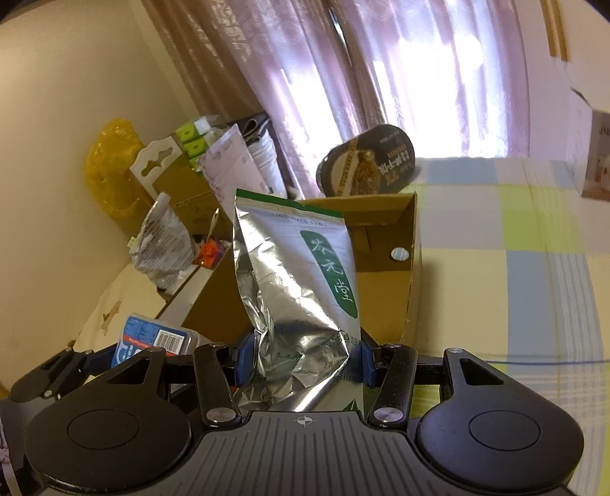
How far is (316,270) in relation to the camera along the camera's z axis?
0.125 m

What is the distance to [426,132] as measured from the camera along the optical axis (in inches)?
48.45

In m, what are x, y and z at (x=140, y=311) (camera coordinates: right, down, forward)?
(-0.670, 0.195, 1.012)

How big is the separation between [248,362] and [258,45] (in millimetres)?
1560

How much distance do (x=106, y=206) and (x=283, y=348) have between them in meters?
1.468

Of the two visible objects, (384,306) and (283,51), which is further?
(283,51)

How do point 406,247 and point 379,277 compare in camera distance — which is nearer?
point 406,247

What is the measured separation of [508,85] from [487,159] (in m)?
0.881

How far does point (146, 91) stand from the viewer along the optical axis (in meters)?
1.322

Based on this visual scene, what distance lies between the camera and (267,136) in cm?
134.8

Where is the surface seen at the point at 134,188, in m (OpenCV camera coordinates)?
(-0.795, -0.350, 1.121)

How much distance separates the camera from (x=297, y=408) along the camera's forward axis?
101 mm

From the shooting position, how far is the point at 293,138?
151.2cm

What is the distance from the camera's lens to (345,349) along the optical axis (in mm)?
109

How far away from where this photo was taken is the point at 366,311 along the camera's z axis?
1.173ft

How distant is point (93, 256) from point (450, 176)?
1.552m

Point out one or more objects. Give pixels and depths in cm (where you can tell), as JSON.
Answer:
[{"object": "silver foil pouch", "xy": [297, 282], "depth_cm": 12.0}, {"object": "dark round lidded bowl", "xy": [368, 161], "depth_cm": 45.9}, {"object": "cardboard box", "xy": [414, 244]}, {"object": "checked tablecloth", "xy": [514, 244], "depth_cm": 33.4}]

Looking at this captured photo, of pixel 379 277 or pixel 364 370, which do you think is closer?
pixel 364 370
